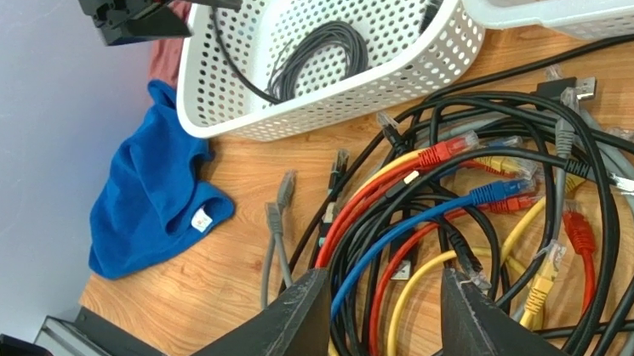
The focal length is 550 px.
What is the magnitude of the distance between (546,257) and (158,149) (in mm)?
543

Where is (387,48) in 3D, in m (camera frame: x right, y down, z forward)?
(0.070, -0.125, 0.537)

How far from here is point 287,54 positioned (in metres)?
0.65

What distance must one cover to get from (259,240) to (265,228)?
0.01 m

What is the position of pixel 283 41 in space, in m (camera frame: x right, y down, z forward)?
(-0.036, -0.159, 0.663)

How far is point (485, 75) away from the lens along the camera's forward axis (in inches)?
16.92

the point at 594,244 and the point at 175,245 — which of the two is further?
the point at 175,245

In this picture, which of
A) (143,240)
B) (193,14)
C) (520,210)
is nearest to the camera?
(520,210)

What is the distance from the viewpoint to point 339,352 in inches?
15.15

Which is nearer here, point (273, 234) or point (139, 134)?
point (273, 234)

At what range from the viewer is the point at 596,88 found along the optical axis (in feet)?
1.22

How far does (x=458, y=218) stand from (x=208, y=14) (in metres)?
0.41

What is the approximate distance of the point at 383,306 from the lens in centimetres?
41.0

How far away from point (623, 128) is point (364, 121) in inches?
9.54

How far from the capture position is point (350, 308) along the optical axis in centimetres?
38.7

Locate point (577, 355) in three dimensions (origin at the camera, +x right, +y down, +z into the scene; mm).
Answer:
(140, 95, 273)

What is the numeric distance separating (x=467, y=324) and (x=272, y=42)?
24.26 inches

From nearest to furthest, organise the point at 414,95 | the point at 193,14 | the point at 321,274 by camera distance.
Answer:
1. the point at 321,274
2. the point at 414,95
3. the point at 193,14

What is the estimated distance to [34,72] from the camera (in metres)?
0.79

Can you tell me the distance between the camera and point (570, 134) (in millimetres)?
325

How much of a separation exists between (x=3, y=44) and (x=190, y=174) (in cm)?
31.5

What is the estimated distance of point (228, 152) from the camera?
68.0 cm

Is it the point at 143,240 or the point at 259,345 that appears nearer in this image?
the point at 259,345
